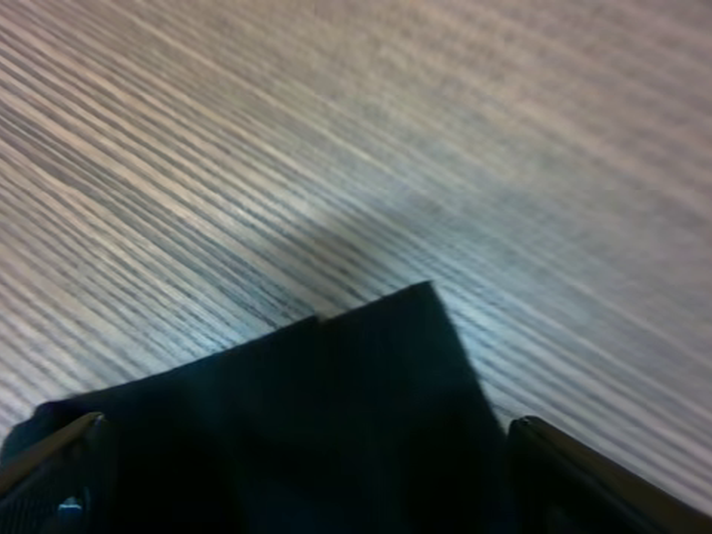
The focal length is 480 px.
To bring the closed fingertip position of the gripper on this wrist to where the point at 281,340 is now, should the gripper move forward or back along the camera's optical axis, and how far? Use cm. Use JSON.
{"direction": "forward", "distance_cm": 4.1}

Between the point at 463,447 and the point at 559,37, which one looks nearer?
the point at 463,447

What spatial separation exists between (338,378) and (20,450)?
92 mm

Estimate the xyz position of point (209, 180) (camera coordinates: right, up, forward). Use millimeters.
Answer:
(-44, 26, 141)

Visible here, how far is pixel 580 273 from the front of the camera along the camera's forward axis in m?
0.144

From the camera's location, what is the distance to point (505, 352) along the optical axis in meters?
0.140

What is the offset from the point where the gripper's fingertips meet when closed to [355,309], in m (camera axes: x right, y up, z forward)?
(0.009, 0.022, 0.044)

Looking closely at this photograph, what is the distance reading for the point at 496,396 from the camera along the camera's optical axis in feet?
0.451

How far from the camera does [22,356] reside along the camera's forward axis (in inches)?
5.12

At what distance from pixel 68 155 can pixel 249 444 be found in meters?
0.103

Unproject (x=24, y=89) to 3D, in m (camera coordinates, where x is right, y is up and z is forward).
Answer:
(-0.105, 0.056, 0.142)

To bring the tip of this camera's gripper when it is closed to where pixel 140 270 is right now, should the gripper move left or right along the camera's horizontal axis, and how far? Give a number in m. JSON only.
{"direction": "left", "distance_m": 0.054}

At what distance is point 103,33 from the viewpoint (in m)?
0.146

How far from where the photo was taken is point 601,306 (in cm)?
14.3

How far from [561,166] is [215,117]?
105 millimetres

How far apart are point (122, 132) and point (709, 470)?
19.3 centimetres

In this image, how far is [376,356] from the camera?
137 mm

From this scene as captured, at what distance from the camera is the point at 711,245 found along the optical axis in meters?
0.148

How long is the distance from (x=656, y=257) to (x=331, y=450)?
0.354 ft

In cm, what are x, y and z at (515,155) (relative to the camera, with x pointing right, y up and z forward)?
(4.7, 3.3, 14.8)

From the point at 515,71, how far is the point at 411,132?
3.8 cm

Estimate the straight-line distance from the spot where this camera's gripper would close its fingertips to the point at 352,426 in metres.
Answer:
0.041

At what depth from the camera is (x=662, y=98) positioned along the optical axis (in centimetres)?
15.4
